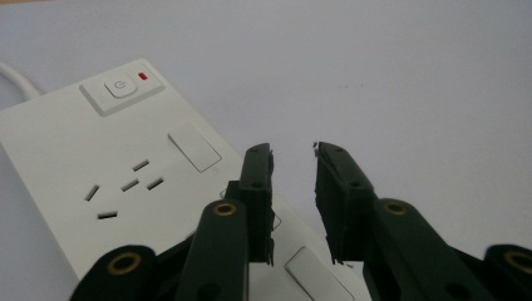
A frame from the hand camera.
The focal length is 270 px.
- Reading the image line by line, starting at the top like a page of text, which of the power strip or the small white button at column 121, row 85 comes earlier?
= the small white button
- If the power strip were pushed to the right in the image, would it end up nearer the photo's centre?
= yes
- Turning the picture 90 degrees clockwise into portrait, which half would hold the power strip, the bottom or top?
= top
